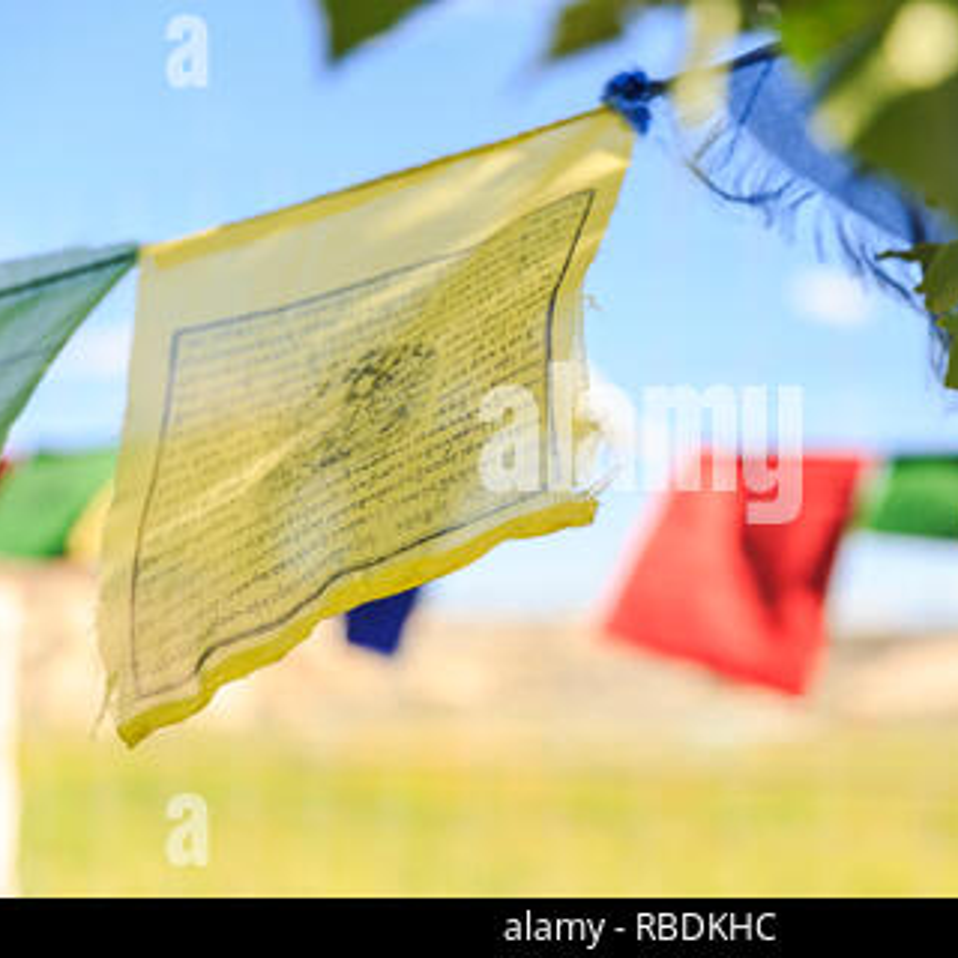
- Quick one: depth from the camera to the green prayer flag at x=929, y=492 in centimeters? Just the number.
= 184.2
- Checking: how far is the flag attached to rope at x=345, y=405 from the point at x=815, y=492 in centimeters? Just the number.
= 100.0
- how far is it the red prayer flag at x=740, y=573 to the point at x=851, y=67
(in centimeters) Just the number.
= 140.9
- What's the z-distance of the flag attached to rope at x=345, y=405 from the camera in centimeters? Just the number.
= 90.6
